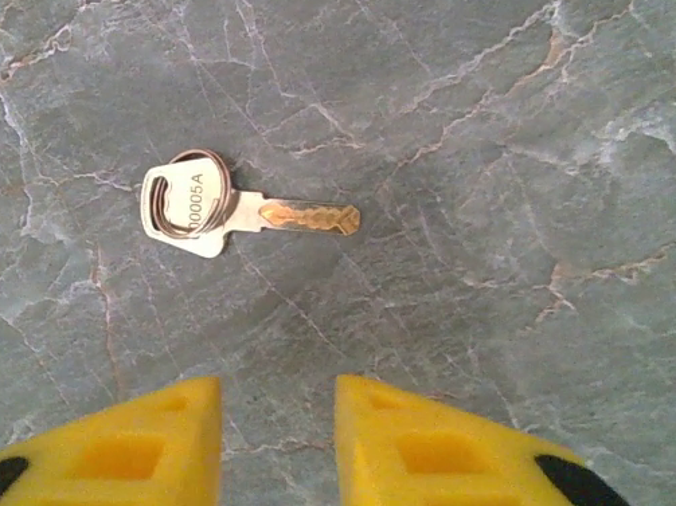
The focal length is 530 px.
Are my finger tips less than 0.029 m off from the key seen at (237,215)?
no
